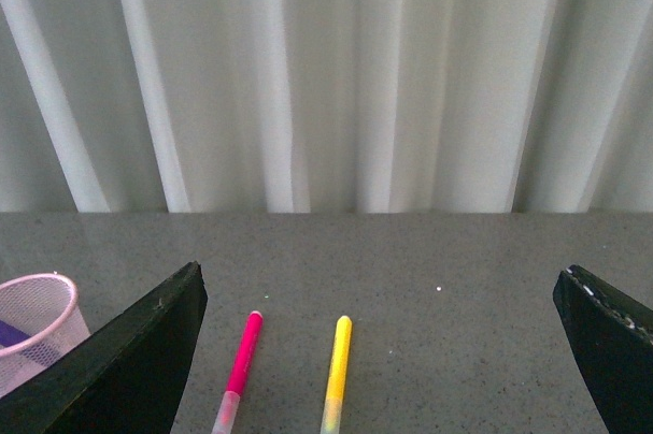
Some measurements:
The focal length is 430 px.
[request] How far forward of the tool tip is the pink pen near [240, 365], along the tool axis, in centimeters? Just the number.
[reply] 18.2
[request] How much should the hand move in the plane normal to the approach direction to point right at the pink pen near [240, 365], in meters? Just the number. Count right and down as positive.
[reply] [-0.100, 0.279]
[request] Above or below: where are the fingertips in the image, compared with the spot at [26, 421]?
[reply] above
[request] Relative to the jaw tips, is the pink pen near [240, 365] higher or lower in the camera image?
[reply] lower
